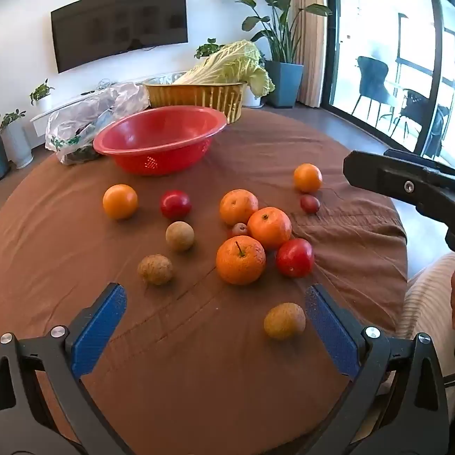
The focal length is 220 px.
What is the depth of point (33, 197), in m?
0.271
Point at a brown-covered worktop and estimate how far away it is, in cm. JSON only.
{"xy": [47, 252], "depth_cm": 19.1}
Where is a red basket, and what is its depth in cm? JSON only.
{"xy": [160, 138], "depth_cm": 35.1}
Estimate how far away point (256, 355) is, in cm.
12.5
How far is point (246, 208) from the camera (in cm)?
19.4
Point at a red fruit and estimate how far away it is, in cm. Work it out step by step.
Location: (294, 257)
Edge pixels: (295, 238), (295, 278)
Span in pixels = 278 - 238 = 40 px
Real span ≈ 3.1 cm
Distance = focal length × real span / span in pixels = 220 × 3.1 / 40 = 17.1 cm
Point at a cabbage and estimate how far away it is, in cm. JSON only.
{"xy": [232, 65], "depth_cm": 32.6}
